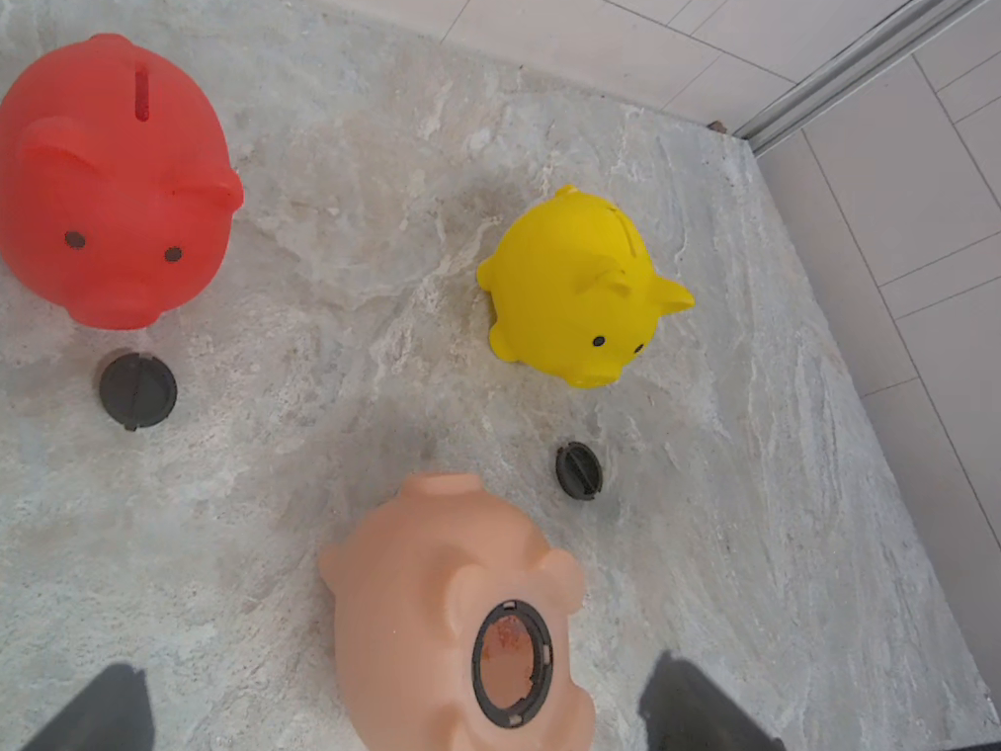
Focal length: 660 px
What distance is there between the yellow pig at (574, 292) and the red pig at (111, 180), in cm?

25.6 centimetres

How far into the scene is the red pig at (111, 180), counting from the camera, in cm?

25.8 centimetres

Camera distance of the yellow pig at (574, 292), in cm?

39.2 centimetres

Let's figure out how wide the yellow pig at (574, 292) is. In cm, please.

11.5 centimetres

